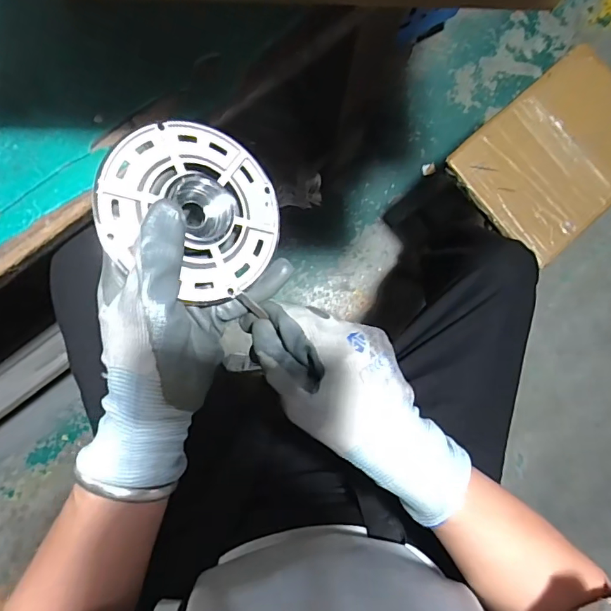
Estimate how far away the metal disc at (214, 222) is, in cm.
28.5
